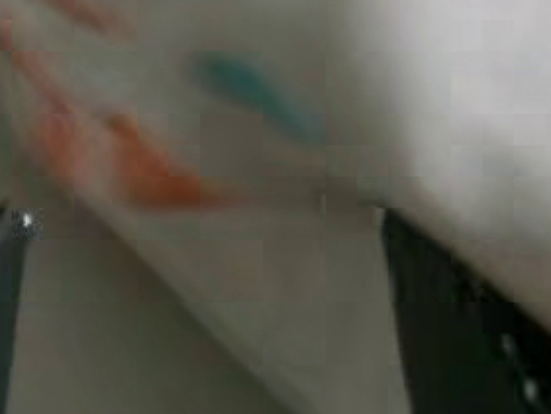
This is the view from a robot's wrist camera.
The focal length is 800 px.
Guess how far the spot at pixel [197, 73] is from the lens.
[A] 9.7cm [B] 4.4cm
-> [A] 9.7cm
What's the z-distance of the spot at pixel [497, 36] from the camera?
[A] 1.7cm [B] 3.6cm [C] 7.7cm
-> [C] 7.7cm
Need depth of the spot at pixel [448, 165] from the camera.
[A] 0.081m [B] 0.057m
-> [A] 0.081m
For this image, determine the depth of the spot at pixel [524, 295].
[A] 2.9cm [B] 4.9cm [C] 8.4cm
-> [C] 8.4cm
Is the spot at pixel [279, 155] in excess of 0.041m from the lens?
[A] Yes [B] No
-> [A] Yes
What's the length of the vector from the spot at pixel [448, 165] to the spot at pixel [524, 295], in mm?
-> 15mm
